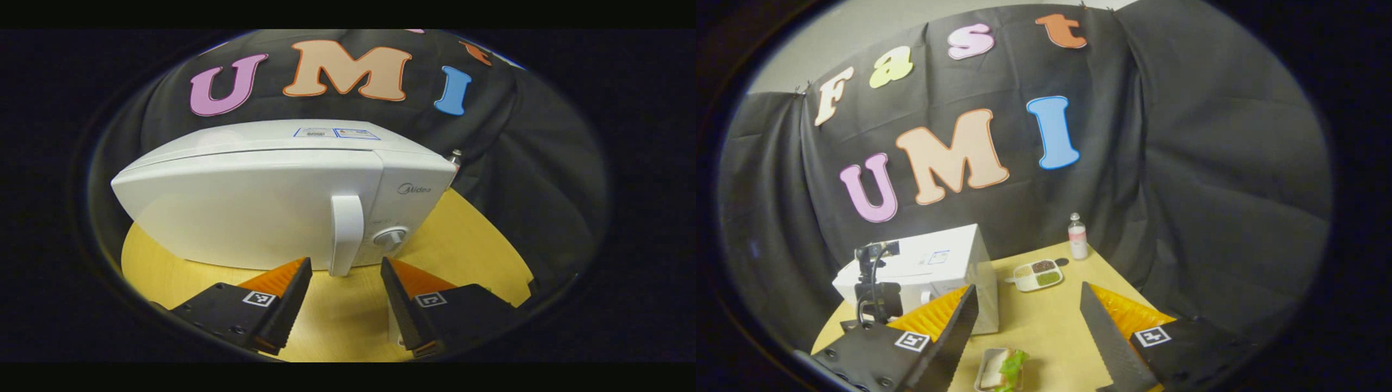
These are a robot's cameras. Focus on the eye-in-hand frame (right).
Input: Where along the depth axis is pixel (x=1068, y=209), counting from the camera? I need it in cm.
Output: 80.5
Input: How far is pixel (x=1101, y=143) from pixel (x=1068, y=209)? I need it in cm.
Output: 31.8
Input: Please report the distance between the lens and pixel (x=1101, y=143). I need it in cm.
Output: 75.5
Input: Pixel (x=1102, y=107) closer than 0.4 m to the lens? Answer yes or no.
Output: no
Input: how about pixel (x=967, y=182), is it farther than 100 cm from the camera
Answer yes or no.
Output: no
